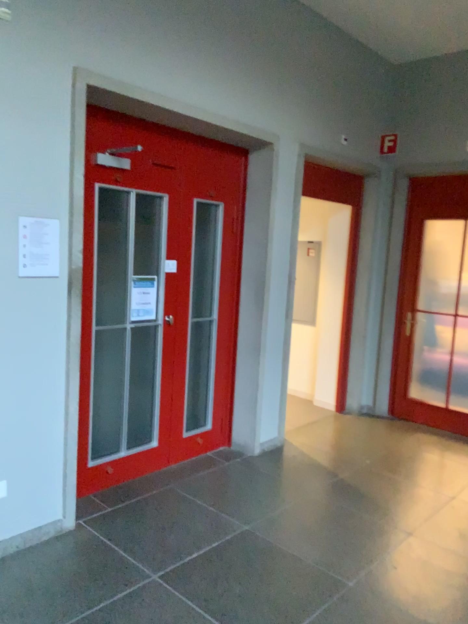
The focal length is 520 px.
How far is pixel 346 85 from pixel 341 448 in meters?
3.10

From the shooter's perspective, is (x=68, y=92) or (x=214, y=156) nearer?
(x=68, y=92)

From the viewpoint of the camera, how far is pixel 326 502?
3.40 meters

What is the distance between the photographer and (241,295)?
402 centimetres

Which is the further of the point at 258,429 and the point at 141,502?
the point at 258,429

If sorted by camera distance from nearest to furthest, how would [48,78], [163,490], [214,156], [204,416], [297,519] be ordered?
[48,78] → [297,519] → [163,490] → [214,156] → [204,416]

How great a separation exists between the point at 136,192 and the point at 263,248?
1.16 meters

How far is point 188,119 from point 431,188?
2.76 meters

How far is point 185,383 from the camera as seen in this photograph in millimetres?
3828

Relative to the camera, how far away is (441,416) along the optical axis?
4.82 meters

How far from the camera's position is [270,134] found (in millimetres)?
3789

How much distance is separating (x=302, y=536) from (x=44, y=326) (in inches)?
73.2

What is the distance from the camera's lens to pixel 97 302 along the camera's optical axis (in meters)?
3.16

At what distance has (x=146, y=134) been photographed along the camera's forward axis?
3.27 m

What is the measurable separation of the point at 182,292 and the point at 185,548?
1641mm

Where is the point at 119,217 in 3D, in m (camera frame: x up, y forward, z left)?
(0.54, 3.18, 0.70)

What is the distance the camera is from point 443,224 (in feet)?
15.8

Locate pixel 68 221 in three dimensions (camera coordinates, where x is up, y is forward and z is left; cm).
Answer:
(43, 269, 86)

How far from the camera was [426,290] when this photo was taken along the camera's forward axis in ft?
16.4

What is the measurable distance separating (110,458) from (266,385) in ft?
4.51

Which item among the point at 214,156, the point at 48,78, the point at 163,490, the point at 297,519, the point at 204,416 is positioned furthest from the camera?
the point at 204,416

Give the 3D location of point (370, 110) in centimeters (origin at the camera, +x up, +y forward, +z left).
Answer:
(181, 479, -127)

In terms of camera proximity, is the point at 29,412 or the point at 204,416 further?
the point at 204,416
